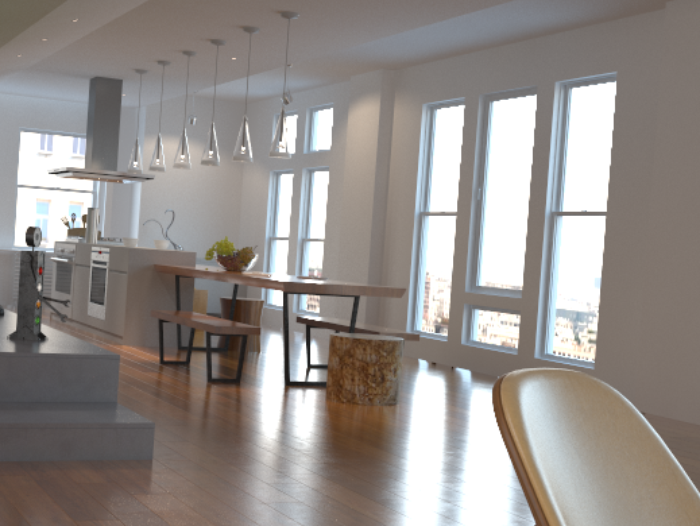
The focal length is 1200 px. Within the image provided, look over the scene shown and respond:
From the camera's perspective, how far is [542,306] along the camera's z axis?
9.25m

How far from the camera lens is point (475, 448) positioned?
19.1ft

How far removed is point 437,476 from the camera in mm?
4993

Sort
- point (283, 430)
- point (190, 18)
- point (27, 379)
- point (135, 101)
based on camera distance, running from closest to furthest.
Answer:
point (27, 379)
point (283, 430)
point (190, 18)
point (135, 101)

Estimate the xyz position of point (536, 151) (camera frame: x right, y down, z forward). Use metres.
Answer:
(1.45, -0.87, 9.39)

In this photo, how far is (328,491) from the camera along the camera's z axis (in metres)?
4.52

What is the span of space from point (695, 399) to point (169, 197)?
28.4ft

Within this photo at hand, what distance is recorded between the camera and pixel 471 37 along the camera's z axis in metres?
9.63

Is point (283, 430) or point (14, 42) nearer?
point (283, 430)

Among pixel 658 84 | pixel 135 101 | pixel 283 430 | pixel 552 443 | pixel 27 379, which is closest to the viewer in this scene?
pixel 552 443

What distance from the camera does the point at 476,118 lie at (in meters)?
10.2

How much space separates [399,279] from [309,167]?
2578 millimetres

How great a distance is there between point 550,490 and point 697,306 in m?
6.07

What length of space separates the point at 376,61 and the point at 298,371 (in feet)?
11.5

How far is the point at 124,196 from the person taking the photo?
49.0ft

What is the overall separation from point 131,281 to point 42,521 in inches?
255

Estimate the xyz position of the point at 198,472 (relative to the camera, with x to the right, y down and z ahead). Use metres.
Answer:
(-0.60, 0.83, 4.71)

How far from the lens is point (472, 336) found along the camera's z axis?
10.2 metres

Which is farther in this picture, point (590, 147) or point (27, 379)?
point (590, 147)

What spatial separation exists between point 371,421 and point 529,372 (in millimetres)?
4652

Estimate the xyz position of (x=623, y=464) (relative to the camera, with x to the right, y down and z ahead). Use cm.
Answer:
(45, 33, 198)

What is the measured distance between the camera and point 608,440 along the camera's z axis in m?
1.99

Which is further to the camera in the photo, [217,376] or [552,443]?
[217,376]
